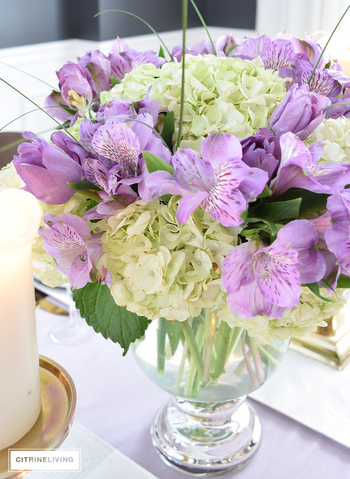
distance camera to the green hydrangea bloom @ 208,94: 47.6 centimetres
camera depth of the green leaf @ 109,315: 51.5 centimetres
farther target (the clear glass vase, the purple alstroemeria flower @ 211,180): the clear glass vase
